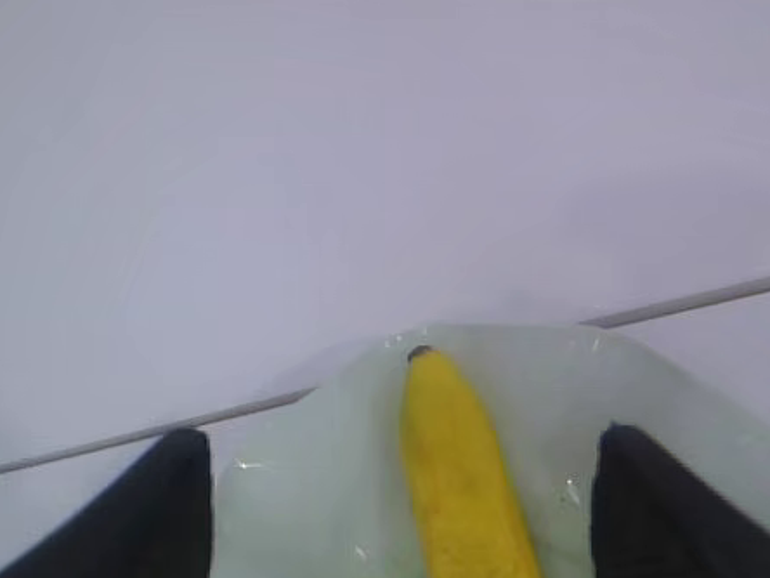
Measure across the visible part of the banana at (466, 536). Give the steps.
Actual size ≈ 3.8 cm
Endpoints: (421, 550), (523, 520)
Size in the image = √((523 - 421)² + (550 - 520)²) = 106 px
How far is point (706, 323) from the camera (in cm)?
37.1
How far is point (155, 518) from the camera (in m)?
0.10
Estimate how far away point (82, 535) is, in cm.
8.8
